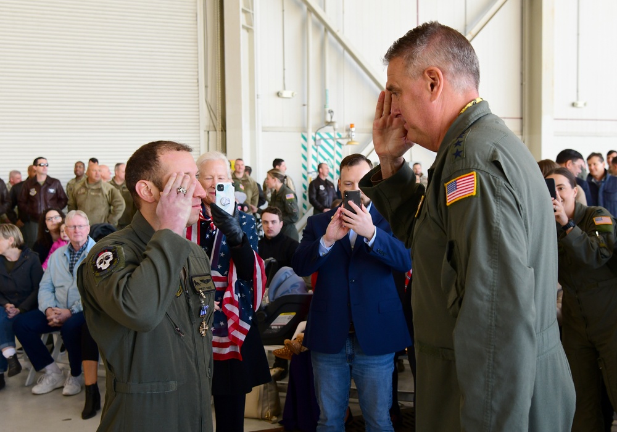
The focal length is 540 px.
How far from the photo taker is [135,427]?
174 cm

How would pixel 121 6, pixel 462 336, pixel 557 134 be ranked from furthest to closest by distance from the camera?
pixel 557 134
pixel 121 6
pixel 462 336

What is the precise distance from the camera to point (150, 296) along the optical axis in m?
1.71

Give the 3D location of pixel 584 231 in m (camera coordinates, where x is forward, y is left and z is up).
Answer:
(3.20, -1.62, -0.09)

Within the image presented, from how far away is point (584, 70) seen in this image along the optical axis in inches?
477

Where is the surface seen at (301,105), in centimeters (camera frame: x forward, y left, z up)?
(1119, 15, 228)

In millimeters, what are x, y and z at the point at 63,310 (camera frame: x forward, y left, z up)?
(4887, 2205, -852)

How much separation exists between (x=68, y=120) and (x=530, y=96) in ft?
31.3

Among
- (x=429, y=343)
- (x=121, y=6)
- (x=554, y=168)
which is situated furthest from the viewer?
(x=121, y=6)

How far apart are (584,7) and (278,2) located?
678 centimetres

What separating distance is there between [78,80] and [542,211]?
1014 centimetres

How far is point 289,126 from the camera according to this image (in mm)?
11133

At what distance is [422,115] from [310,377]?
2539 mm

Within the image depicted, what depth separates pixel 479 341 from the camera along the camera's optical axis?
48.8 inches

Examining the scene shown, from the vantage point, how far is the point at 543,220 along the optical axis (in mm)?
1398

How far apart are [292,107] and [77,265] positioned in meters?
7.05

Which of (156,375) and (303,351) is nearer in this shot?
(156,375)

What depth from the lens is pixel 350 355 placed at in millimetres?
2848

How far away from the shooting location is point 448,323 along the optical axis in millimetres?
1450

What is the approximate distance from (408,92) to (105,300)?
3.66 ft

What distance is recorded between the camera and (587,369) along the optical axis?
3.19 metres

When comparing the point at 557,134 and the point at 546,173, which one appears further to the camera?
the point at 557,134
